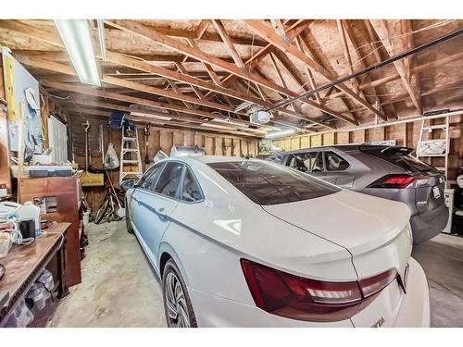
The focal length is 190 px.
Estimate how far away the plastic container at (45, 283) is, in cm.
159.4
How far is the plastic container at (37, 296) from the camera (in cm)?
144.2
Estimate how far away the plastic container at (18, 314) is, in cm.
123.3
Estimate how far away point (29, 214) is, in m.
1.566
